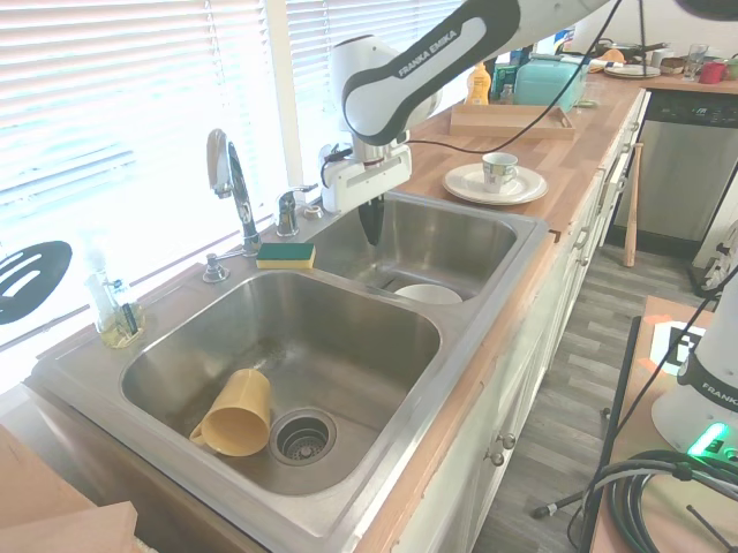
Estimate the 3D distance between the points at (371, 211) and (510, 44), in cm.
37.1
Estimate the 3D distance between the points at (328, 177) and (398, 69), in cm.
22.2
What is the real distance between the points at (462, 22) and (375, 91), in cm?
13.0
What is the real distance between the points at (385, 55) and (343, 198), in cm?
22.4
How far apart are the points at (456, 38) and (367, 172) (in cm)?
29.2
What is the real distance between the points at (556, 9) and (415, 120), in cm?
21.3
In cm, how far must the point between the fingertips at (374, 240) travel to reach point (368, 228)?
3.3
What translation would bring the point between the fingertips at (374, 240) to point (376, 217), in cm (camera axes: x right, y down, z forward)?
0.4, -4.0, -3.2
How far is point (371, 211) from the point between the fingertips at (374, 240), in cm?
6.8
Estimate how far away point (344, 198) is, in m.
0.756
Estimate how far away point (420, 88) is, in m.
0.564
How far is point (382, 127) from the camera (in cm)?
60.5
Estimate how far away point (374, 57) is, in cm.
67.3
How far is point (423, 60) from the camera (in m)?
0.548
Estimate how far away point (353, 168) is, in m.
0.750
